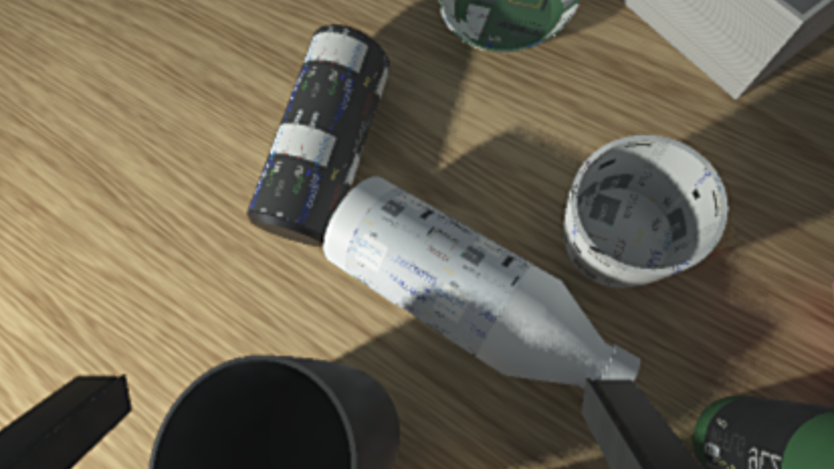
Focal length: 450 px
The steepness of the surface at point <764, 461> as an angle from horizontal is 90°.
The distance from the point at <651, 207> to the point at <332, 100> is 203 mm.
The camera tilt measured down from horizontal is 70°.
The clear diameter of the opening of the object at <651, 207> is 66 mm.
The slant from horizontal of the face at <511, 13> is 0°.
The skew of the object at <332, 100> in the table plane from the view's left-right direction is 74°.
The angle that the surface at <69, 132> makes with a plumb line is 90°.
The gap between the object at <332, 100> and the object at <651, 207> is 132 mm.
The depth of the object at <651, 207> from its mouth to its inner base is 57 mm.
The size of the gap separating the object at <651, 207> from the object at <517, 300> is 17 mm.
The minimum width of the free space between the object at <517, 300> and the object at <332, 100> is 10 mm.
